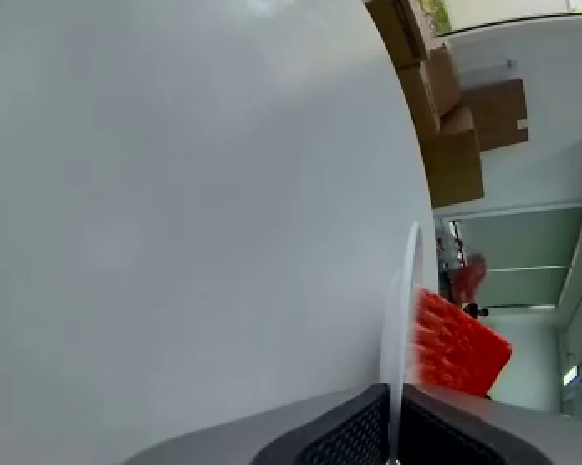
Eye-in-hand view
The camera is separated from the point at (286, 248) by 12.4 cm.
Seen from the camera, the point at (231, 303) lies at a depth of 9.8 cm.
Of the point at (515, 154) and the point at (173, 357), the more remote from the camera is the point at (515, 154).
In camera coordinates, the point at (293, 347) has a depth of 11.5 cm.
